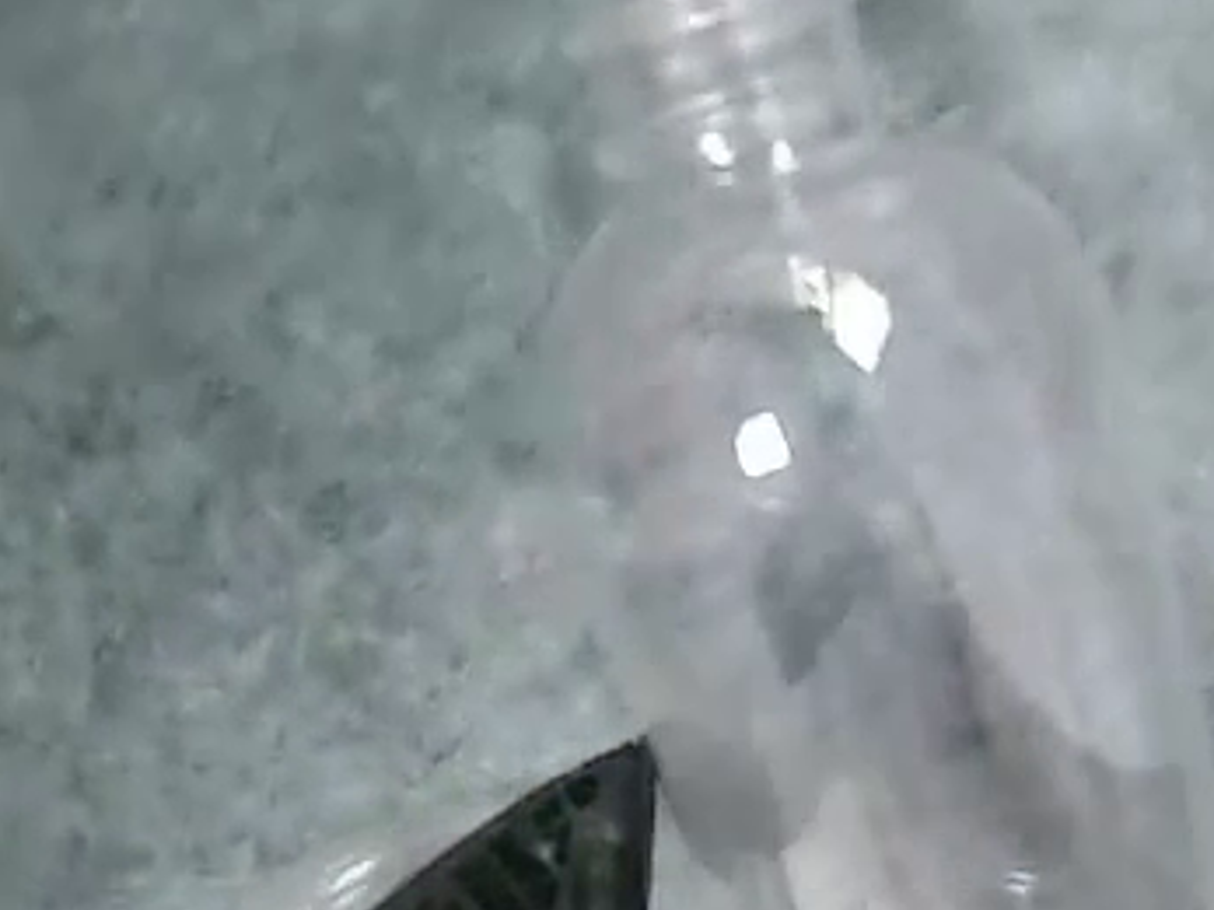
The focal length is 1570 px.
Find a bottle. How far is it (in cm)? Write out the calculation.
Position in the image: (890, 621)
Opposite edges: (641, 716), (1175, 604)
Size in pixels = √((1175 − 641)² + (716 − 604)²) = 546 px
True size ≈ 4.9 cm
Depth = focal length × true size / size in pixels = 1570 × 4.9 / 546 = 14.1 cm
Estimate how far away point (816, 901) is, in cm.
14.0
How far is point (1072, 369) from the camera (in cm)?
13.3
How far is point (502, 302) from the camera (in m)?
0.131
